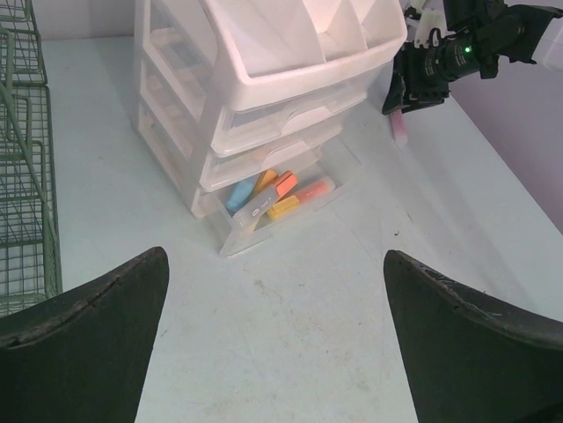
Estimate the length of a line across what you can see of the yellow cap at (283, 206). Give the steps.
Real size: about 4.8 cm
Edges: (268, 216), (298, 198)
Size in the image = sqrt((298 - 268)^2 + (216 - 198)^2) = 35 px
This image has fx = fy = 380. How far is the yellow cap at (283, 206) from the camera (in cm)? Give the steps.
Distance = focal length * real size / size in the image = 380 * 4.8 / 35 = 52.1 cm
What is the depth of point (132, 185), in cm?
46.9
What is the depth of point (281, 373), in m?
0.423
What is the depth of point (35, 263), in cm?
38.9
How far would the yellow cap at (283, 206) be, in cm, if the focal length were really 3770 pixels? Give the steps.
Distance = focal length * real size / size in the image = 3770 * 4.8 / 35 = 517.0 cm
